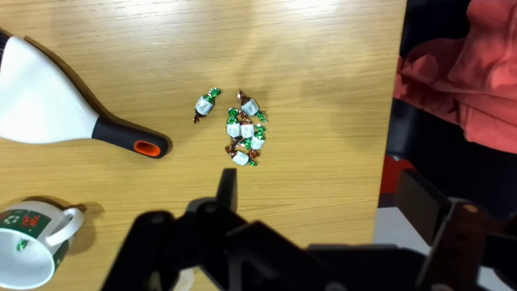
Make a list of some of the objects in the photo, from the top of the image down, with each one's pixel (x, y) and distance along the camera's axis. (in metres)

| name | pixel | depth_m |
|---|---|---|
| red cloth | [470, 82] | 0.551 |
| wrapped candy | [205, 104] | 0.426 |
| white dustpan brush | [39, 104] | 0.389 |
| wrapped candy | [249, 105] | 0.432 |
| wrapped candy | [233, 126] | 0.443 |
| wrapped candy | [247, 130] | 0.450 |
| wrapped candy | [257, 140] | 0.458 |
| wrapped candy | [240, 158] | 0.468 |
| white green mug | [36, 237] | 0.421 |
| wrapped candy | [22, 244] | 0.477 |

